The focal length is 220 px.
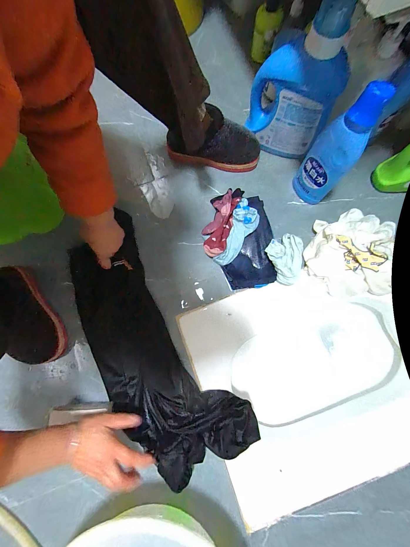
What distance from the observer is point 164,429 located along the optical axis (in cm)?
42.9

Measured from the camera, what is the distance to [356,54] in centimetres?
40.8

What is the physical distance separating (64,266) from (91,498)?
1.609ft

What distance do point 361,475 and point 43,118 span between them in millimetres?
773

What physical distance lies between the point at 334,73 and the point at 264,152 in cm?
20.8

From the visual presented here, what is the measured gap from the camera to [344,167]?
42.0 centimetres

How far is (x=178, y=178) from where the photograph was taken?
0.576 metres

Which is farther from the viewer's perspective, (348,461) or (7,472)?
(348,461)

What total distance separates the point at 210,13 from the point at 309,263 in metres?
0.770

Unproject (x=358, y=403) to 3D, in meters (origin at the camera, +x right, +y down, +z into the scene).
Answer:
(0.352, 0.298, 0.498)

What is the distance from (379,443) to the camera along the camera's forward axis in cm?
44.9

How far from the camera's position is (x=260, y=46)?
561 mm

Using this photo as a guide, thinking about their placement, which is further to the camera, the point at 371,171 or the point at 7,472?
the point at 371,171

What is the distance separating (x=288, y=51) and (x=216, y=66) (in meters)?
0.356

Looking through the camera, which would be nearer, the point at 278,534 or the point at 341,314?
the point at 278,534

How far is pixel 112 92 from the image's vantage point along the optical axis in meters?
0.570

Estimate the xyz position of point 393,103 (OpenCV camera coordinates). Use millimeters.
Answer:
(400, -360, 461)

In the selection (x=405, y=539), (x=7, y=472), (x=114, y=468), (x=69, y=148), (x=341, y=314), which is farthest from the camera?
(x=341, y=314)

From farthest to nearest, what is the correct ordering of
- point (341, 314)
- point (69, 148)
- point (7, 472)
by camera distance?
1. point (341, 314)
2. point (7, 472)
3. point (69, 148)

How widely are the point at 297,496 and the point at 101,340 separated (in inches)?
20.35

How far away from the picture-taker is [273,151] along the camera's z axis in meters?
0.556

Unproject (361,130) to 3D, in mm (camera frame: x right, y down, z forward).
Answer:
(254, -231, 352)

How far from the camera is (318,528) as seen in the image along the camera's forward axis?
0.418 metres
